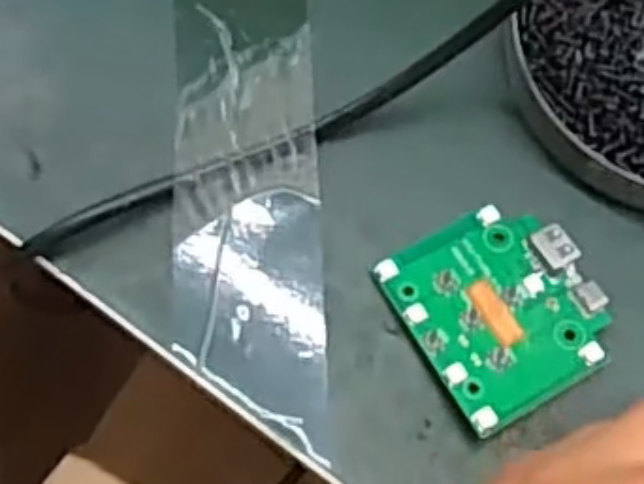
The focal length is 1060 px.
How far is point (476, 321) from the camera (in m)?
0.302
